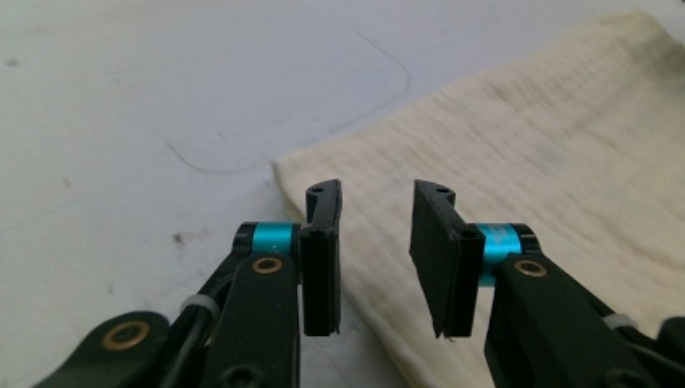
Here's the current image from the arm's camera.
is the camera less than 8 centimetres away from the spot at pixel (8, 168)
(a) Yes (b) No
(b) No
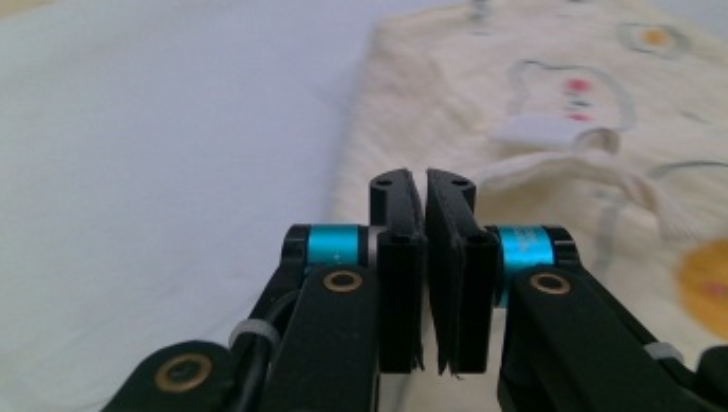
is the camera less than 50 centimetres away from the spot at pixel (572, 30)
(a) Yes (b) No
(a) Yes
